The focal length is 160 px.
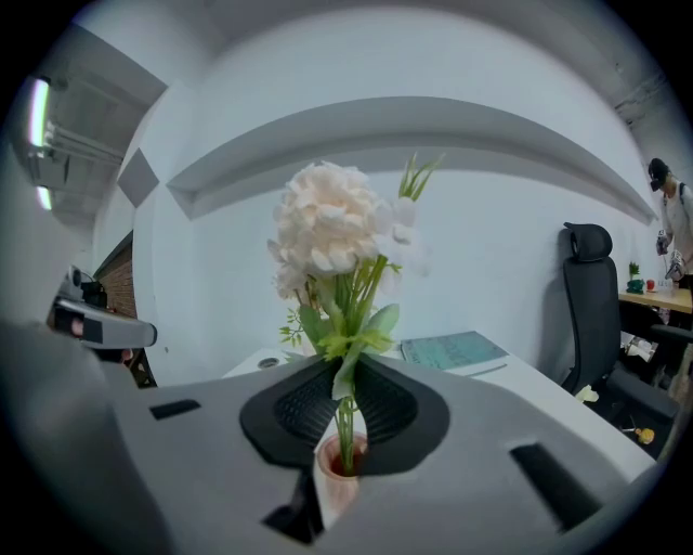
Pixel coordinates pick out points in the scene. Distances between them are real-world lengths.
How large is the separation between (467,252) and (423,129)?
454mm

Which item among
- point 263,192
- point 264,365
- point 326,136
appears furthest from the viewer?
point 263,192

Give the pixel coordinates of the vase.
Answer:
(338, 477)

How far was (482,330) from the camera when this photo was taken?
1.458ft

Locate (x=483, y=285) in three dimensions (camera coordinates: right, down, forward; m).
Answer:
(0.439, 0.037, 0.443)

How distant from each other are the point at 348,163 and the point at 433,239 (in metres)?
0.38

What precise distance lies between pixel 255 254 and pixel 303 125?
472 mm

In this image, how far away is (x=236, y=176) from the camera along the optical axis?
563mm

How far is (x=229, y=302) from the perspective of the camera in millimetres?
580

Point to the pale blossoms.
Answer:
(324,222)

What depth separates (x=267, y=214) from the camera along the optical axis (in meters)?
0.54

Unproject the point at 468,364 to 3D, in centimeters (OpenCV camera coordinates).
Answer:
(27.3, 20.6, 29.5)

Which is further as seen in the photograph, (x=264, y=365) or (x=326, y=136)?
(x=326, y=136)

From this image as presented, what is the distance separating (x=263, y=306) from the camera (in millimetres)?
553

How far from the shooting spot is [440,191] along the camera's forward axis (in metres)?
0.46

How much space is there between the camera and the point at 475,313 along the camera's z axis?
44.8 centimetres

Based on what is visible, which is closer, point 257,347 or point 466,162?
point 466,162

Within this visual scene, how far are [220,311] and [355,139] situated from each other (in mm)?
871

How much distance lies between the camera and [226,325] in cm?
58.7
